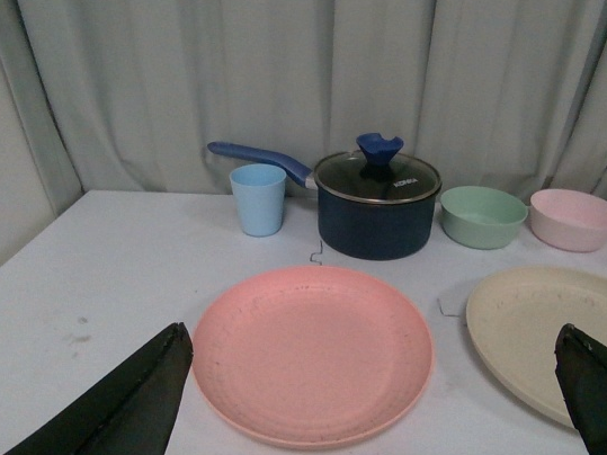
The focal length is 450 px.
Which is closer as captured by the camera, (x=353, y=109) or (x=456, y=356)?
(x=456, y=356)

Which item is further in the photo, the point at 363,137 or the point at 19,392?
the point at 363,137

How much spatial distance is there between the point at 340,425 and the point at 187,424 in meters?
0.129

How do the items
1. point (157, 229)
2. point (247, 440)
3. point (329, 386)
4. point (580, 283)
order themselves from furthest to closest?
point (157, 229) → point (580, 283) → point (329, 386) → point (247, 440)

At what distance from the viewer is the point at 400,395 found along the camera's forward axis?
380 millimetres

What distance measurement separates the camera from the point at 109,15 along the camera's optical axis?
597mm

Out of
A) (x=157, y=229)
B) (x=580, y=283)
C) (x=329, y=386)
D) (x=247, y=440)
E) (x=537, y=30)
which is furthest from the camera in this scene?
(x=157, y=229)

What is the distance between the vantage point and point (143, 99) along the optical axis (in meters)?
0.658

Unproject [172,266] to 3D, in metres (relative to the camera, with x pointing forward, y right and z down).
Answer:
(0.583, -0.167, 0.050)

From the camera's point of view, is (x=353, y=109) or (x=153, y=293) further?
(x=353, y=109)

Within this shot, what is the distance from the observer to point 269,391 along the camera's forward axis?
398mm

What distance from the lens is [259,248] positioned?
0.616 meters

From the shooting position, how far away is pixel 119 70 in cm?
63.8

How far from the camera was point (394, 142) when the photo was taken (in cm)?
58.0

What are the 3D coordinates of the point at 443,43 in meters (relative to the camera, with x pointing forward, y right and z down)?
(0.561, 0.177, -0.233)

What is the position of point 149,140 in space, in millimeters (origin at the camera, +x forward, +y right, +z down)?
(698, -235, -133)

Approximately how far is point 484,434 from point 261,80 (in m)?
0.501

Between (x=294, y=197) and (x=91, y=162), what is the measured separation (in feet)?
1.080

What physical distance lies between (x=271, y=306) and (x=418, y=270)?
196 millimetres

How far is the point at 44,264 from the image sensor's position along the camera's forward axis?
59.0 cm

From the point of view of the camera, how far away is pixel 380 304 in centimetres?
48.1

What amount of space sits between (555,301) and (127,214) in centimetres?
60.5

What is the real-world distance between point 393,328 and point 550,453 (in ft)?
0.559
